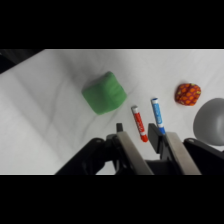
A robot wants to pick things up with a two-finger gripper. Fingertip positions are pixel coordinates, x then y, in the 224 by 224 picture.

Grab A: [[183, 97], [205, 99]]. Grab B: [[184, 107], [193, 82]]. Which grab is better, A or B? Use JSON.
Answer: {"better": "B", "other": "finger_hits_object"}

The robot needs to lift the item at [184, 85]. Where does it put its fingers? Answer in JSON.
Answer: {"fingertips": [[184, 80], [184, 107]]}

